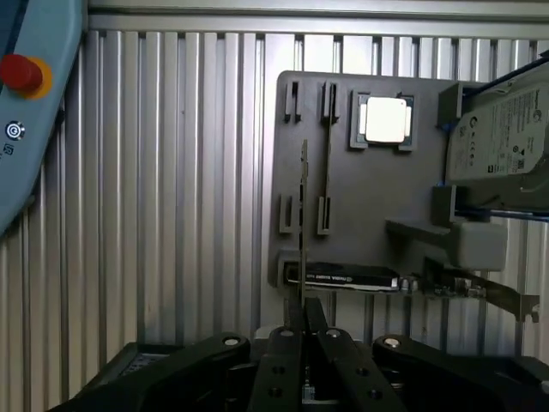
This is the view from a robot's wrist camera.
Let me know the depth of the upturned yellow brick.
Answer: Not found.
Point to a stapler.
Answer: No stapler in this image.
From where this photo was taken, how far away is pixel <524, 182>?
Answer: Around 23.2 cm.
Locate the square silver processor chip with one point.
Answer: <385, 118>
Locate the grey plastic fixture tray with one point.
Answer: <361, 202>
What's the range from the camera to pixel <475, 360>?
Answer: Around 33.7 cm.
